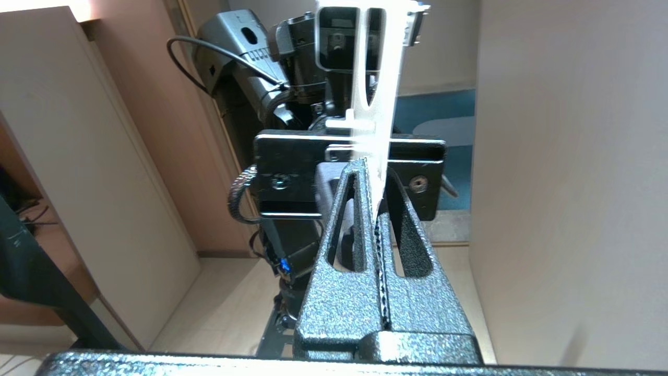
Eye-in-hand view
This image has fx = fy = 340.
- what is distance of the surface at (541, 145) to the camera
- 56.8 cm
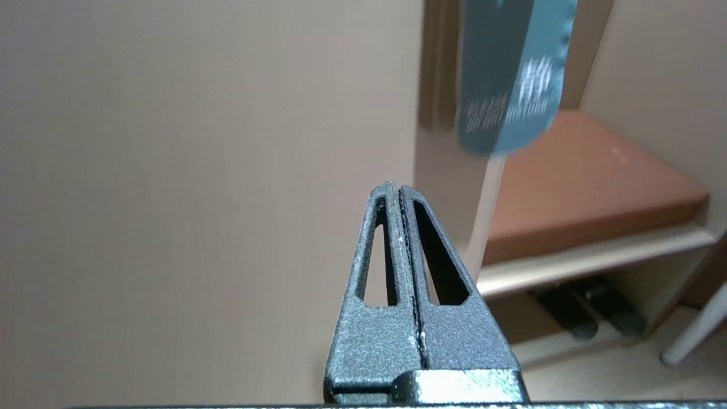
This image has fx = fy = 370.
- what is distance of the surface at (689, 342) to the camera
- 94.2 cm
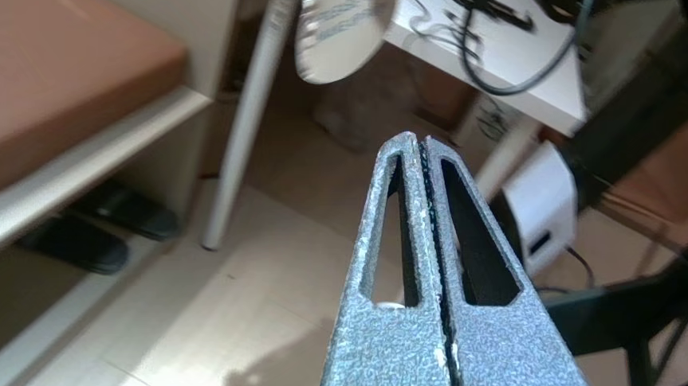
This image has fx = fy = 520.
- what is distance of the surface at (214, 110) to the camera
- 104.5 cm
